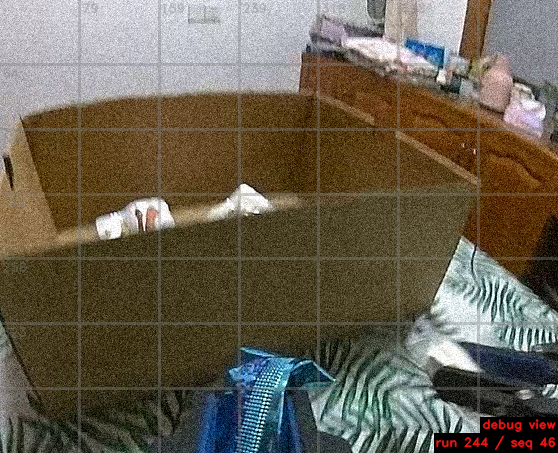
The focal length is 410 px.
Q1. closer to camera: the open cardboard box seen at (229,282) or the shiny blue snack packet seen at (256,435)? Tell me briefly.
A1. The shiny blue snack packet.

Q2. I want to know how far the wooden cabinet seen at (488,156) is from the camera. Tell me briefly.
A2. Maybe 1.331 m.

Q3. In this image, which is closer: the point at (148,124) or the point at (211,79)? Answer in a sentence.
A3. The point at (148,124) is the nearer one.

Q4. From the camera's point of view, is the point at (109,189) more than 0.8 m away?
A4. No.

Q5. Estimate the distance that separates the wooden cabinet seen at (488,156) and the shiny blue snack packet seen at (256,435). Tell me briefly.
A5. 1.485 m or so.

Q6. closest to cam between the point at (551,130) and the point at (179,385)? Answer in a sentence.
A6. The nearer one is the point at (179,385).

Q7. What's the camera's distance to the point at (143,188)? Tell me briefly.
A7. Roughly 0.391 m.

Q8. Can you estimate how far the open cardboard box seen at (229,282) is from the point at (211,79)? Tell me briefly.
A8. Close to 2.009 m.

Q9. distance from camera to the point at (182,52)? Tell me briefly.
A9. About 1.859 m from the camera.

